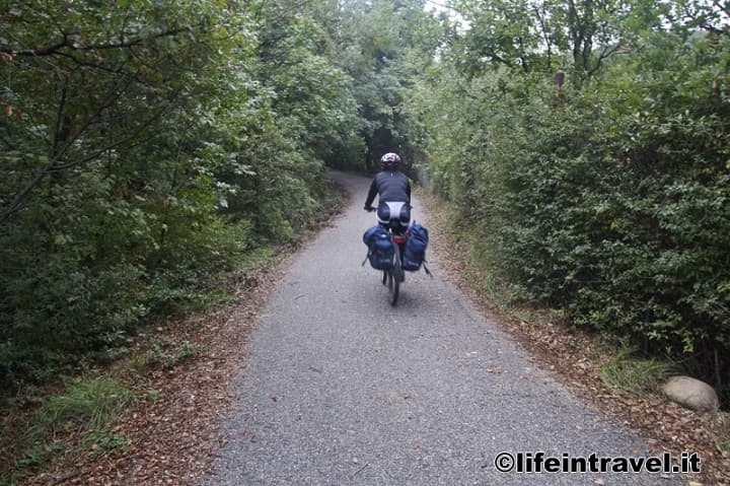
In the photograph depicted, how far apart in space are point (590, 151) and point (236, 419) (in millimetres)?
5067

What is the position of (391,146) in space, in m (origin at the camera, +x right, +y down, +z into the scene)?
(1.94, -6.97, 35.12)

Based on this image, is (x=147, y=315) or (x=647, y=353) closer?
(x=647, y=353)

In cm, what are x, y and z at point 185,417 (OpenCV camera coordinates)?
(-157, 153, 425)

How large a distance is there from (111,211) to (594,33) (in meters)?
9.02

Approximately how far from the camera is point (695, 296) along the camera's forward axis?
446cm

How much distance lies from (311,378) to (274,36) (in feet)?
42.3

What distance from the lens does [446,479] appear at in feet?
10.9

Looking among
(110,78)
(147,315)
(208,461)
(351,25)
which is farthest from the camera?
(351,25)

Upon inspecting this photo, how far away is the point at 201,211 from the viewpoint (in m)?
6.94

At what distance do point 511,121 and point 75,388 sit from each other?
7.82 metres

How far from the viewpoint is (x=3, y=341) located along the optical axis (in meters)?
4.96

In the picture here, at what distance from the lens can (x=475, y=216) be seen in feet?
38.5

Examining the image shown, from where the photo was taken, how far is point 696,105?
4848 millimetres

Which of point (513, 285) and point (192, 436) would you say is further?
point (513, 285)

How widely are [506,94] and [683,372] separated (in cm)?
706

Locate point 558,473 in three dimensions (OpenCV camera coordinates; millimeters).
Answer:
(1354, 1613, 3402)

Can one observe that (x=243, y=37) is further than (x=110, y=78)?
Yes

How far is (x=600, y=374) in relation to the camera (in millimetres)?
4883

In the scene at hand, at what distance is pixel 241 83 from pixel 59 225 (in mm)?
2996

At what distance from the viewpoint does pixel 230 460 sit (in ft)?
11.8

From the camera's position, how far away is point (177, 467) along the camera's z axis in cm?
353

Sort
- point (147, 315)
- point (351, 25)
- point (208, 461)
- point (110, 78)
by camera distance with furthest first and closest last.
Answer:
point (351, 25), point (147, 315), point (110, 78), point (208, 461)
